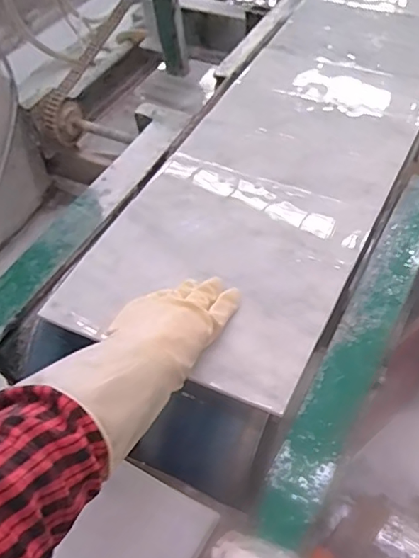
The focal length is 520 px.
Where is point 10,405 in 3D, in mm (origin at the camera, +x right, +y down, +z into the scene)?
(-128, 84, 349)

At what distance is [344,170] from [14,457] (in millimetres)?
574

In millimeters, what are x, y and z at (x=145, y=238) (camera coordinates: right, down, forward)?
(-76, -47, 668)

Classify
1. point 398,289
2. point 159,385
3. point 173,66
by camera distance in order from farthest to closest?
point 173,66 → point 398,289 → point 159,385

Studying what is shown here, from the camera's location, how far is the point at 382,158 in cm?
72.1

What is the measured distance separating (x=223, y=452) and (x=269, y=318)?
0.512ft

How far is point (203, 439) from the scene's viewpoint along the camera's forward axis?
0.552m

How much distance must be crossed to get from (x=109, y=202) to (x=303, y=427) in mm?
430

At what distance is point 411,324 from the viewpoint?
1009 millimetres

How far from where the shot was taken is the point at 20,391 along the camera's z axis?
1.154 feet

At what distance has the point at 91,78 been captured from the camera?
198.3 centimetres

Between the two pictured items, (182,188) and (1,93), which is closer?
(182,188)

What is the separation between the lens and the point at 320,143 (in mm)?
762

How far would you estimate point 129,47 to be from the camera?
6.967 ft

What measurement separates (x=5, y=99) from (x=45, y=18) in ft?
3.818

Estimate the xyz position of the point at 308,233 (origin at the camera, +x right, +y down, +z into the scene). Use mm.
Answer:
(126, -55, 652)

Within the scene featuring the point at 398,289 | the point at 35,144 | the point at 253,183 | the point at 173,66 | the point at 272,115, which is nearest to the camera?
the point at 398,289

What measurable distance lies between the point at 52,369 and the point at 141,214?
0.333 metres

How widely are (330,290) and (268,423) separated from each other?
6.58 inches

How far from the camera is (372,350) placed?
22.28 inches

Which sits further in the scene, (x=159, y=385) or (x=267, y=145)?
(x=267, y=145)

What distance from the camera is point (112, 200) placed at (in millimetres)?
777

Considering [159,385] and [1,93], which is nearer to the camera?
[159,385]
